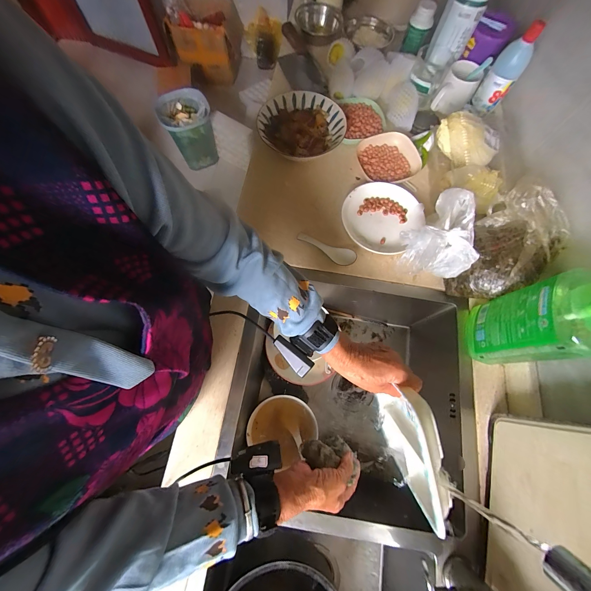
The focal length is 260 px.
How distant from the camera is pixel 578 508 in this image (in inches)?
11.56

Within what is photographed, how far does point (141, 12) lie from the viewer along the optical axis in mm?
1825

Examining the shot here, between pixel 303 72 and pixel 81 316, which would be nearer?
pixel 81 316

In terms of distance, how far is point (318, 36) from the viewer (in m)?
0.788

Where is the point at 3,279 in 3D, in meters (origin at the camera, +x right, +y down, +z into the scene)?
(-0.156, -0.008, 0.138)

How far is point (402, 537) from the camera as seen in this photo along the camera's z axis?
0.414m

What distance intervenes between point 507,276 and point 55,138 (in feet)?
1.906

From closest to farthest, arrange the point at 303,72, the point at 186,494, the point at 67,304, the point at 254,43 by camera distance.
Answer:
1. the point at 67,304
2. the point at 186,494
3. the point at 303,72
4. the point at 254,43

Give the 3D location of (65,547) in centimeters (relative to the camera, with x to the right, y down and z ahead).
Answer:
(-18.3, 20.1, 20.6)

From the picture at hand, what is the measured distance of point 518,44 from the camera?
52.7 centimetres

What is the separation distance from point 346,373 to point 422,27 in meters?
0.942

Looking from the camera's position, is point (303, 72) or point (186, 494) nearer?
point (186, 494)

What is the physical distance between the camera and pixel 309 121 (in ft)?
2.036

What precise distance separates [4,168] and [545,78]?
0.933 m

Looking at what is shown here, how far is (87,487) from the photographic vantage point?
20.1 cm

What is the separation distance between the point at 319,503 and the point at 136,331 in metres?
0.333

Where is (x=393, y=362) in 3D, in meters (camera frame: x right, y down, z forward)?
(0.142, 0.097, 0.374)

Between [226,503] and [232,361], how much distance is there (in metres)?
0.225

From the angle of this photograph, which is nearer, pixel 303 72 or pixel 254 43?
pixel 303 72

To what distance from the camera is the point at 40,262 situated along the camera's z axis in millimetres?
140

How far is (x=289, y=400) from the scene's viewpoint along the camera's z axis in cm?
63.2

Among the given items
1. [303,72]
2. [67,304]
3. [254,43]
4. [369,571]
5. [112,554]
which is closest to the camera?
[67,304]

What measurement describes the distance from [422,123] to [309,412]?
2.541 feet
